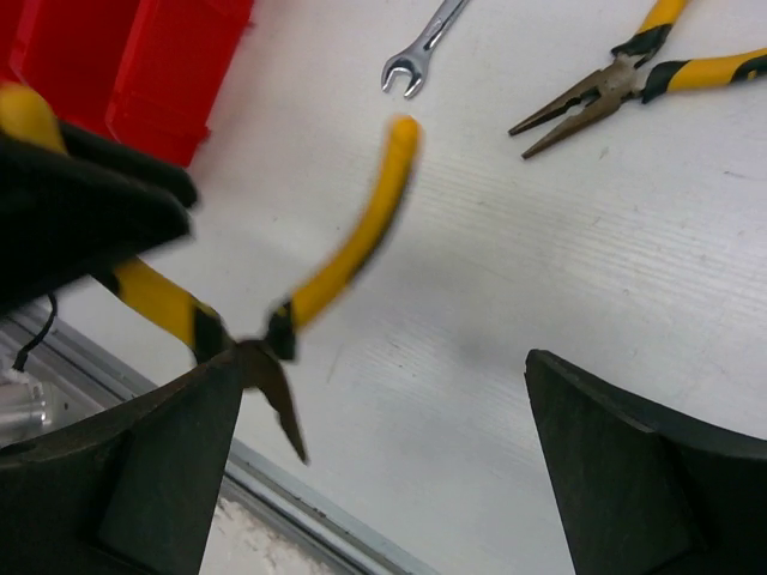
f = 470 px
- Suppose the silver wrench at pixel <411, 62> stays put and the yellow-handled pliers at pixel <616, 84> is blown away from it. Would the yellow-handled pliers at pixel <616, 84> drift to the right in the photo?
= yes
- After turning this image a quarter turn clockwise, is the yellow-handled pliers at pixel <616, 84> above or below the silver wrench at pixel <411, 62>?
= below
